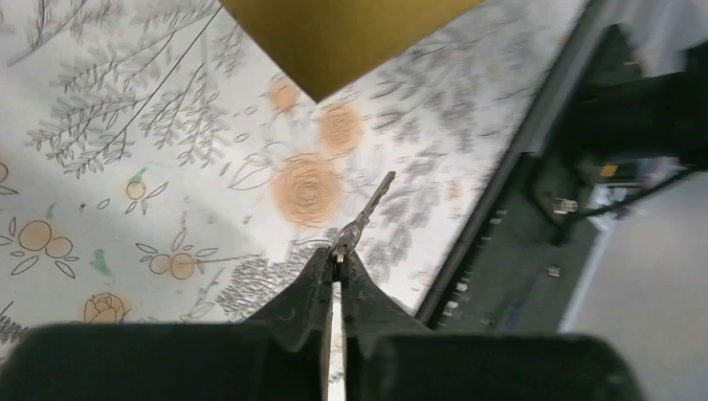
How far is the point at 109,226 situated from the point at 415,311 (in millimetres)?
187

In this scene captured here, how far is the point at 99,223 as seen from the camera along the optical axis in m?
0.179

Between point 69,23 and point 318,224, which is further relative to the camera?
point 318,224

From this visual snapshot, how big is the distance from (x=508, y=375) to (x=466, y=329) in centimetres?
28.2

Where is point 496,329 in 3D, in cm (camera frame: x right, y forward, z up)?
(10.6, 30.9, -9.7)

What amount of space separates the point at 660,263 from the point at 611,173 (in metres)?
0.134

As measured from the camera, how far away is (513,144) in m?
0.322

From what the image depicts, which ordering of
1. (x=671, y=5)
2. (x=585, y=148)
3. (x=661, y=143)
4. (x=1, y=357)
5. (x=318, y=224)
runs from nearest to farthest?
(x=1, y=357) < (x=318, y=224) < (x=661, y=143) < (x=585, y=148) < (x=671, y=5)

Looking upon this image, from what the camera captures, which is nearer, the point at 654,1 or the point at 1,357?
the point at 1,357

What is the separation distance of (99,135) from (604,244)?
407 millimetres

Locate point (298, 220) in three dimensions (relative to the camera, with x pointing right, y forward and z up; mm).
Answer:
(-31, 230, -11)

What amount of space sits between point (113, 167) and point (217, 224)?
54 mm

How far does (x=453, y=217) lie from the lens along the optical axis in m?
0.290

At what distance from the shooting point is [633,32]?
0.409 metres

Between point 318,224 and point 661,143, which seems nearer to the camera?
point 318,224

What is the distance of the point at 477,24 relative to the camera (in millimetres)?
302

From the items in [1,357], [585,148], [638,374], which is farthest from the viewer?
[638,374]

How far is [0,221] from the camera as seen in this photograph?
162 millimetres

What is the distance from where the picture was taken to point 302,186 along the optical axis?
231 mm

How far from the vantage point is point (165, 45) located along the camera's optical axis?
7.64 inches

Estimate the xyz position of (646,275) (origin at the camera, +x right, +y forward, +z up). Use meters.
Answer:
(0.299, 0.426, -0.077)

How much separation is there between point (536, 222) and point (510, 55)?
0.430ft

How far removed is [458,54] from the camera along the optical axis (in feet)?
0.959
